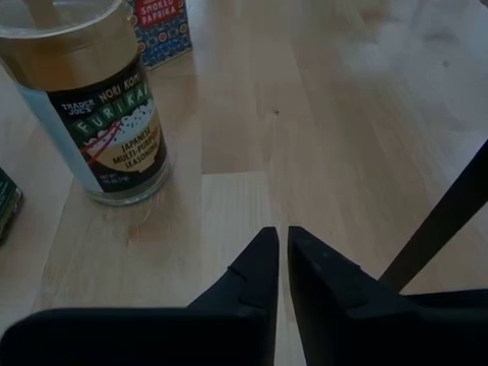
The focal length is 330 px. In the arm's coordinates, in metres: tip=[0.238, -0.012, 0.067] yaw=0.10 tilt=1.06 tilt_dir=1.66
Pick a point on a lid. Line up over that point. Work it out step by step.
Lid: pixel (7, 18)
Where the gripper would land: (268, 321)
Gap right in the picture ≈ -0.113 m
Gap up in the picture ≈ 0.085 m
Picture right, in the arm's axes = (cos(yaw), sin(yaw)) = (cos(0.10), sin(0.10)) = (0.995, 0.100)
Picture up, in the arm's axes = (-sin(yaw), cos(yaw)) = (-0.100, 0.995)
Move = gap right × picture right + gap up × picture up = -0.113 × (0.995, 0.100) + 0.085 × (-0.100, 0.995) = (-0.121, 0.073) m
Goal = tip + move = (0.238, -0.012) + (-0.121, 0.073) = (0.117, 0.061) m
Distance to move = √((-0.121)² + 0.073²) = 0.141 m
Lined up already (within 0.02 m)? 0.141 ≥ 0.02, so no
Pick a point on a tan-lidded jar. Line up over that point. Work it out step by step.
Tan-lidded jar: pixel (61, 42)
Where the gripper would land: (268, 321)
Gap right in the picture ≈ -0.086 m
Gap up in the picture ≈ 0.070 m
Picture right, in the arm's axes = (cos(yaw), sin(yaw)) = (cos(0.10), sin(0.10)) = (0.995, 0.100)
Picture up, in the arm's axes = (-sin(yaw), cos(yaw)) = (-0.100, 0.995)
Move = gap right × picture right + gap up × picture up = -0.086 × (0.995, 0.100) + 0.070 × (-0.100, 0.995) = (-0.093, 0.061) m
Goal = tip + move = (0.238, -0.012) + (-0.093, 0.061) = (0.145, 0.049) m
Distance to move = √((-0.093)² + 0.061²) = 0.111 m
Lined up already (within 0.02 m)? 0.111 ≥ 0.02, so no
